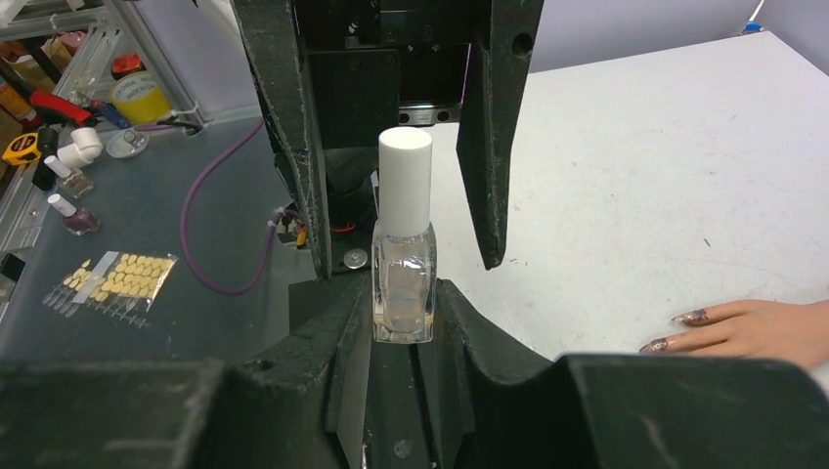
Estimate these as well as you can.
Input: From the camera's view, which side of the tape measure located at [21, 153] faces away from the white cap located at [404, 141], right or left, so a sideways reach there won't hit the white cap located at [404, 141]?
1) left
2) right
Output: 1
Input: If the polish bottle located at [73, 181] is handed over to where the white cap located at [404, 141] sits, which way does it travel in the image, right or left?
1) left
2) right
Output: 2
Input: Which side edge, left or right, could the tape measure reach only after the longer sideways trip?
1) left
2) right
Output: 2
